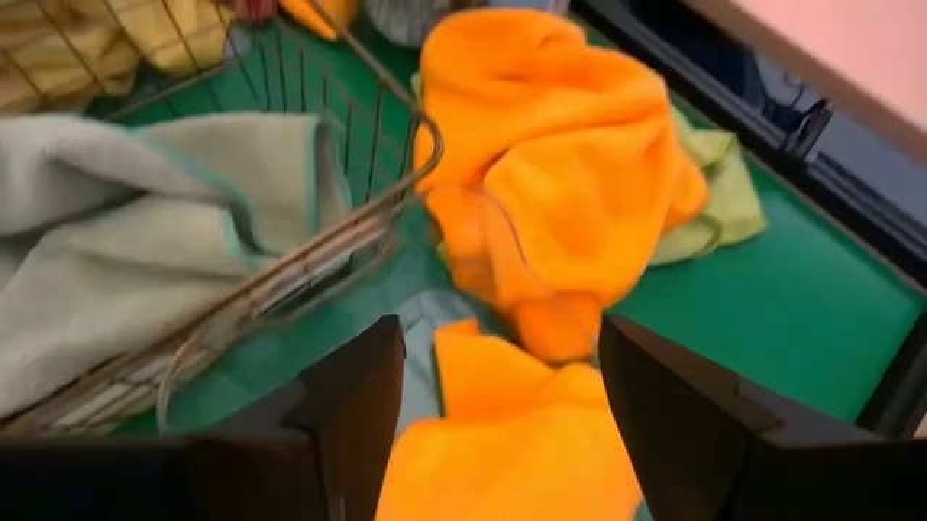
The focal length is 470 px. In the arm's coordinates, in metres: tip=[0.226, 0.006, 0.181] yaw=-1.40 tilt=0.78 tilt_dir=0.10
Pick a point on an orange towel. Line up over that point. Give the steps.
Orange towel: at (510, 449)
Spot straight below the gripper: (461, 410)
Offset right in the image ~ 0.018 m
Offset up in the image ~ -0.019 m
Image right, in the arm's axes = (cos(yaw), sin(yaw)) = (cos(-1.40), sin(-1.40)) = (0.170, -0.985)
Image up, in the arm's axes = (-sin(yaw), cos(yaw)) = (0.985, 0.170)
Move = offset right * image right + offset up * image up = 0.018 * (0.170, -0.985) + (-0.019) * (0.985, 0.170) = (-0.016, -0.021) m
Goal = tip + move = (0.226, 0.006) + (-0.016, -0.021) = (0.210, -0.015) m
Distance to move = sqrt((-0.016)**2 + (-0.021)**2) = 0.026 m
Lined up before moving (within 0.02 m)? 0.026 >= 0.02, so no
